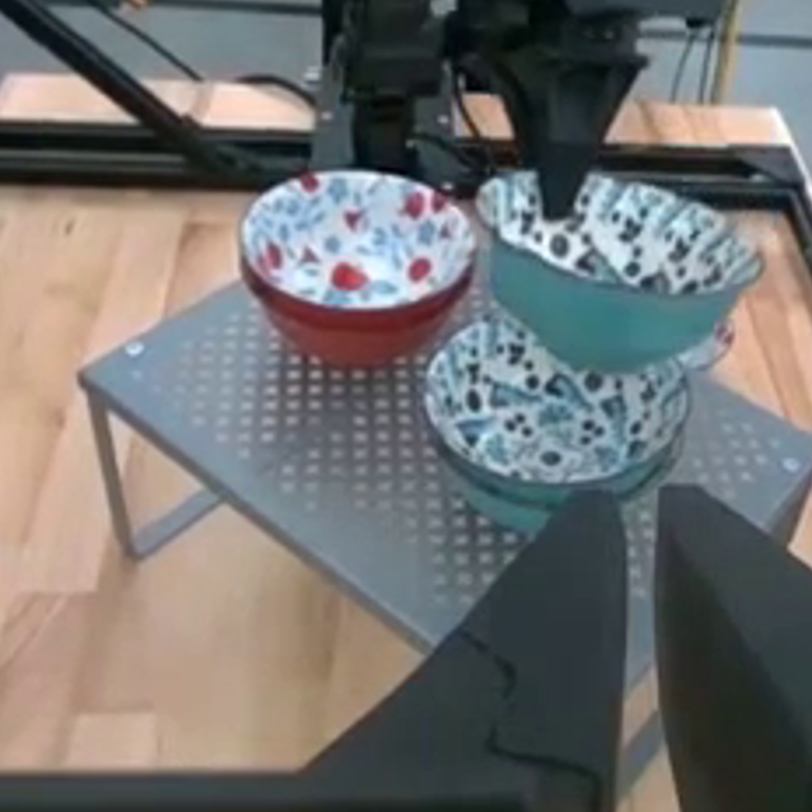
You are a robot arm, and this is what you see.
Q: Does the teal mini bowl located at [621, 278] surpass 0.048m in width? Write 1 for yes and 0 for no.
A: 1
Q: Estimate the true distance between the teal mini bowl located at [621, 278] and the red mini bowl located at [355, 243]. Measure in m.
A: 0.159m
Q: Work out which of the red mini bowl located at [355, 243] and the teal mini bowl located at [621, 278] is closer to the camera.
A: the teal mini bowl
